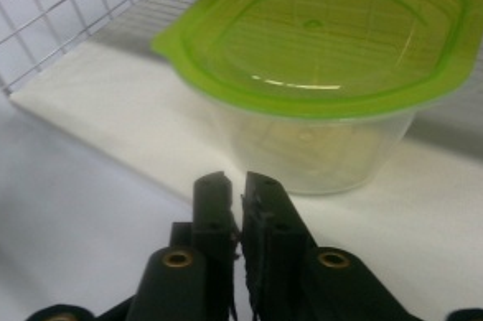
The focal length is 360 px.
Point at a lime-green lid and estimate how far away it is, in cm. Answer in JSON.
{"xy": [297, 53], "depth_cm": 12.5}
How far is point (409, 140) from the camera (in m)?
0.163
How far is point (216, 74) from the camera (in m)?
0.118
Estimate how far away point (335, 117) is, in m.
0.097
